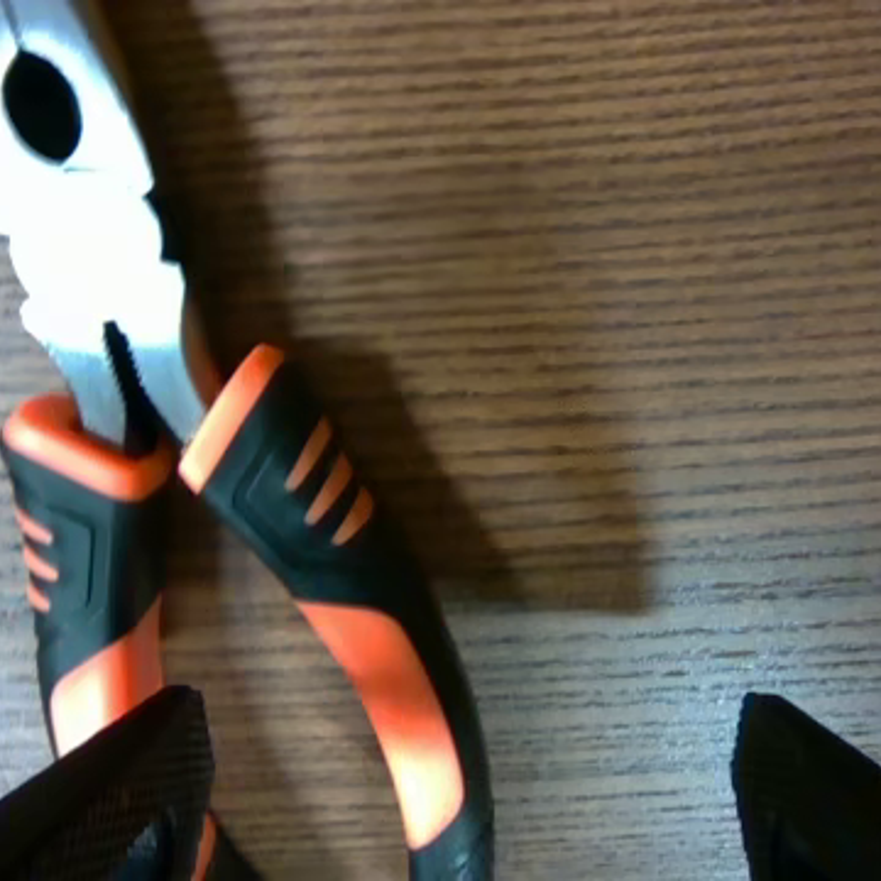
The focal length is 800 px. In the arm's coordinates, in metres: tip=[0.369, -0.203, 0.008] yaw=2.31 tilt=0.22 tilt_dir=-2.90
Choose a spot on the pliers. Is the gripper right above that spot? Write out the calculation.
Pliers: pixel (150, 419)
Going straight down, the gripper lands at: (466, 703)
Offset right in the picture ≈ -0.036 m
Offset up in the picture ≈ 0.036 m
Picture right, in the arm's axes = (cos(yaw), sin(yaw)) = (cos(2.31), sin(2.31)) = (-0.674, 0.739)
Picture up, in the arm's axes = (-sin(yaw), cos(yaw)) = (-0.739, -0.674)
Move = offset right * picture right + offset up * picture up = -0.036 * (-0.674, 0.739) + 0.036 * (-0.739, -0.674) = (-0.002, -0.051) m
Goal = tip + move = (0.369, -0.203) + (-0.002, -0.051) = (0.367, -0.254) m
Distance to move = sqrt((-0.002)^2 + (-0.051)^2) = 0.051 m
Lined up (within 0.02 m)? 0.051 >= 0.02, so no
